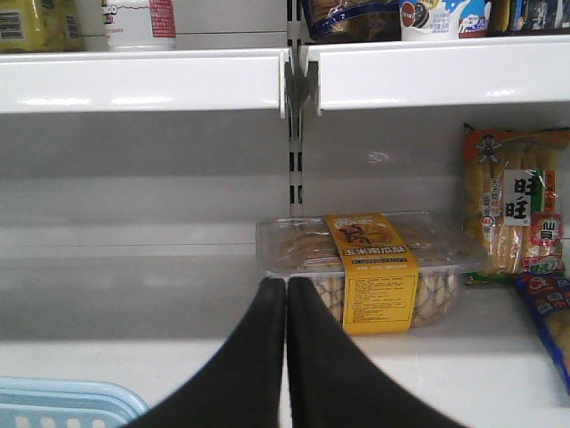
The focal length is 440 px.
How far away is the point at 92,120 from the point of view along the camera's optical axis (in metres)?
0.61

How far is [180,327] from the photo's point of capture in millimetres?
506

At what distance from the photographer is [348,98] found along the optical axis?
8.49 inches

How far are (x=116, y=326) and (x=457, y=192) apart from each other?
0.48 m

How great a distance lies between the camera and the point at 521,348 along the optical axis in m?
0.45

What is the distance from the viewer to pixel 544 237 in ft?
1.80

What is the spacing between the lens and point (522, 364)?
0.43 meters

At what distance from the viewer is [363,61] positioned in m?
0.21

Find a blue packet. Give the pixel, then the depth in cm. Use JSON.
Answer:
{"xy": [548, 316], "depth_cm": 45.4}

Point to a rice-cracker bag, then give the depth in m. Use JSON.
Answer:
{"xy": [517, 215], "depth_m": 0.551}

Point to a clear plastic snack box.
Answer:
[370,268]

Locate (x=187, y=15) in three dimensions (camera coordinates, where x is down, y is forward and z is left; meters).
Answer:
(-0.239, 0.560, 0.124)

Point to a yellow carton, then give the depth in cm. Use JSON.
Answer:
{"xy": [31, 21], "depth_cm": 44.9}

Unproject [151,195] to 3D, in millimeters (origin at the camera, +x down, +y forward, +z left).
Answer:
(-10, 646, 195)

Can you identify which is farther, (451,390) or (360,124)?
(360,124)

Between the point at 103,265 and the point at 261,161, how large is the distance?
28.3 centimetres

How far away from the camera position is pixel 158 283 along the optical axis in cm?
60.2

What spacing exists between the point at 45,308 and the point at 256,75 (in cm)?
47.0

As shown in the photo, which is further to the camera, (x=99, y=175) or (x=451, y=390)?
(x=99, y=175)

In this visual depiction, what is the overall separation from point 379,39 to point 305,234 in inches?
9.04

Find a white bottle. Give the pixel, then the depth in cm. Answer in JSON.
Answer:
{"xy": [138, 21], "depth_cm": 31.9}

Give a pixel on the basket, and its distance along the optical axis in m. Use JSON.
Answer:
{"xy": [62, 399], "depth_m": 0.282}

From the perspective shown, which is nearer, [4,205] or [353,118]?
[353,118]
